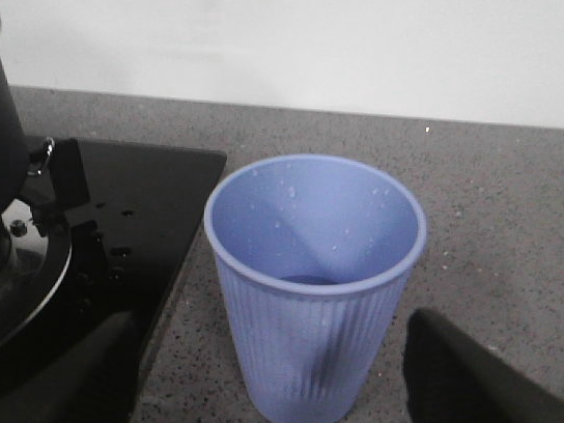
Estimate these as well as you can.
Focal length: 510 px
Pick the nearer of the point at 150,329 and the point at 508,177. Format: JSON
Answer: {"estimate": "point at 150,329"}
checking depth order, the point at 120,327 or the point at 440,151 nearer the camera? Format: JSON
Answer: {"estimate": "point at 120,327"}
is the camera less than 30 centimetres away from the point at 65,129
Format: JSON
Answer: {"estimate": false}
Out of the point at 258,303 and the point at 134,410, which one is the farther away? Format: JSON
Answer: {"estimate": "point at 134,410"}
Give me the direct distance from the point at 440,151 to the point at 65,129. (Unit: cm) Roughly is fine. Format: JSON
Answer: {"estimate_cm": 32}
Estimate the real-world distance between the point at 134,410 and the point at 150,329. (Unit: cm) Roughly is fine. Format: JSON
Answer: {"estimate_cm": 4}
